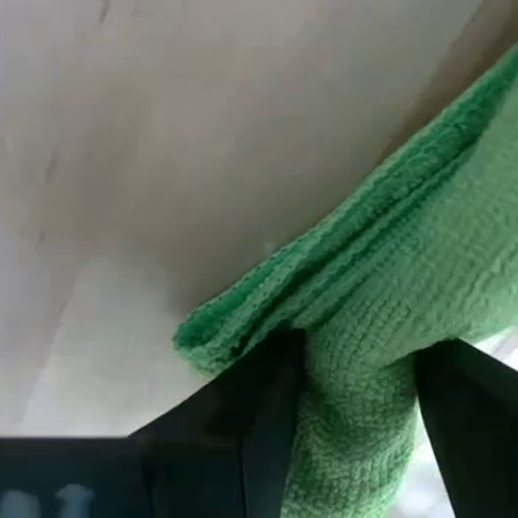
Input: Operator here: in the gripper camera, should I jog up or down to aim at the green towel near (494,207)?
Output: up
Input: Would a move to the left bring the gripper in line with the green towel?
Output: no
